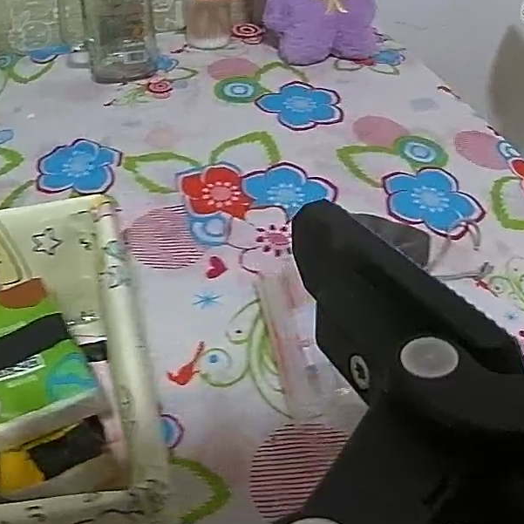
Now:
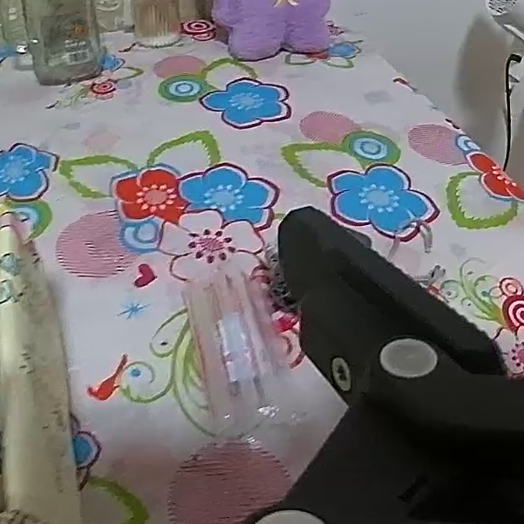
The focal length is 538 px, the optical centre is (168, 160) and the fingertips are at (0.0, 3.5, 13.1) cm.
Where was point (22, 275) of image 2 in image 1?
[125, 262]
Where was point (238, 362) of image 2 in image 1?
[314, 348]
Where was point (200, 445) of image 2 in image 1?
[278, 426]
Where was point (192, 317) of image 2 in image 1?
[264, 307]
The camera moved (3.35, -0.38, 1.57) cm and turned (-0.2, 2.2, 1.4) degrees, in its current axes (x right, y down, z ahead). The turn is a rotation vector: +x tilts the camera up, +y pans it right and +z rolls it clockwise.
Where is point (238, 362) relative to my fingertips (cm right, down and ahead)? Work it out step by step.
In image 1: (314, 348)
Lens distortion: too large to triangulate
Depth ~ 24.6 cm
Right of the camera ~ 3.4 cm
Down from the camera ~ 9.8 cm
From the fingertips = (right, down, depth) - fingertips = (3.4, 9.8, 24.6) - (0.0, 3.5, 13.1) = (3.4, 6.3, 11.5) cm
Would the fingertips close on that exact spot? no
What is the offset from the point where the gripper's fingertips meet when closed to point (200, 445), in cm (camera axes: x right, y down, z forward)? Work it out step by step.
In image 1: (278, 426)
Lens distortion: too large to triangulate
Depth ~ 23.0 cm
Right of the camera ~ 1.5 cm
Down from the camera ~ 13.5 cm
From the fingertips = (right, down, depth) - fingertips = (1.5, 13.5, 23.0) - (0.0, 3.5, 13.1) = (1.5, 10.0, 9.9) cm
Would the fingertips close on that exact spot? no
